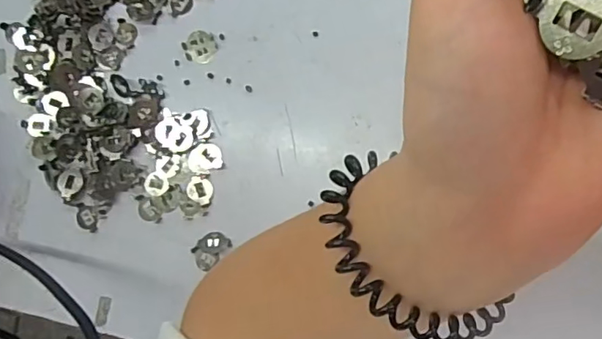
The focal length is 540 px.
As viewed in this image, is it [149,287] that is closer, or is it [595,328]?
[595,328]

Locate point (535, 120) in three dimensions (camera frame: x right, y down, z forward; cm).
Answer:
(5.5, -1.1, 12.0)

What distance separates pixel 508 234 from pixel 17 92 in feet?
1.26

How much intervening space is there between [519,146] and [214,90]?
28.2cm

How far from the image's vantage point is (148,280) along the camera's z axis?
0.38m

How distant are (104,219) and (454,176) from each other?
1.047 ft

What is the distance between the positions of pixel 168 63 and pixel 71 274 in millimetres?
160

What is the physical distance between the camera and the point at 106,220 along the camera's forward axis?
39.0cm

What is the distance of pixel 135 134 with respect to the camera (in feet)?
1.25

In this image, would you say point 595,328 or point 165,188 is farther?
point 165,188

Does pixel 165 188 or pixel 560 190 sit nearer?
pixel 560 190

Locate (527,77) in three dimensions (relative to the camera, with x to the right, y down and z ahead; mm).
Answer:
(52, -21, 117)

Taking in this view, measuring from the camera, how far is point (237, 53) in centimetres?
37.2

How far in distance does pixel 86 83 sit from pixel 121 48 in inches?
1.34

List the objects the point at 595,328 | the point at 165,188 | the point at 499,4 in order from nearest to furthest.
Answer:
the point at 499,4 → the point at 595,328 → the point at 165,188

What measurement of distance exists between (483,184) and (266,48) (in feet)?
0.88

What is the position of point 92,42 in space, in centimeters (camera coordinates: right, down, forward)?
(-14.6, -9.0, 39.5)

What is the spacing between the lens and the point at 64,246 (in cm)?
39.1

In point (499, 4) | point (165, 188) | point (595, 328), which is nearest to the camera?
point (499, 4)

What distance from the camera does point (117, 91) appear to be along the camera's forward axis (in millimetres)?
388

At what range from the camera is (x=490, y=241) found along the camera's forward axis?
0.13 metres

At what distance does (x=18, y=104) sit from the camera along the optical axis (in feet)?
1.34

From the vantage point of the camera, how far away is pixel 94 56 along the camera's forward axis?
395mm
